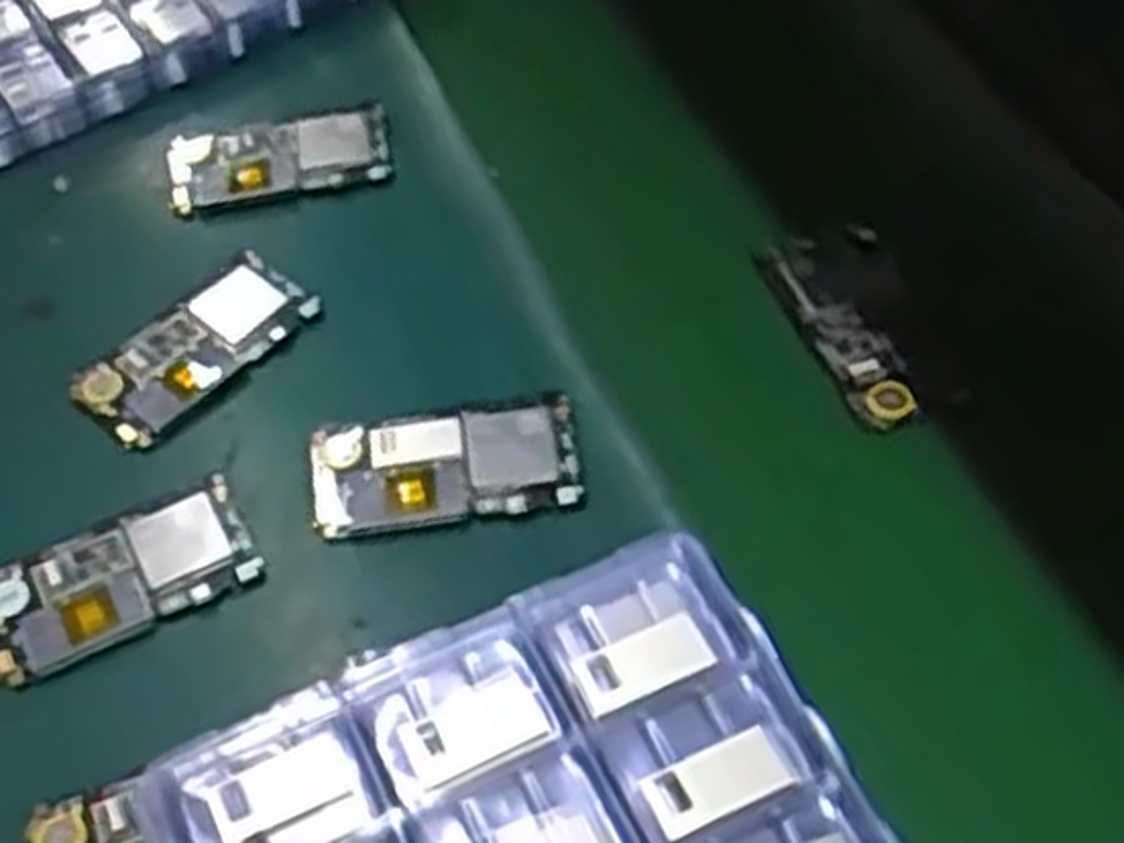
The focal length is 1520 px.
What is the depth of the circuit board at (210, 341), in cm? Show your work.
Edge pixels: (97, 423), (294, 282)
Actual span ~ 11.7 cm
Apparent span = sqrt((294 - 97)**2 + (423 - 282)**2) = 242 px
Depth = focal length * actual span / apparent span = 1520 * 11.7 / 242 = 73.5 cm
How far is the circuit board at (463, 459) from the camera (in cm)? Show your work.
Edge pixels: (309, 484), (578, 448)
Actual span ~ 12.2 cm
Apparent span = sqrt((578 - 309)**2 + (484 - 448)**2) = 271 px
Depth = focal length * actual span / apparent span = 1520 * 12.2 / 271 = 68.4 cm
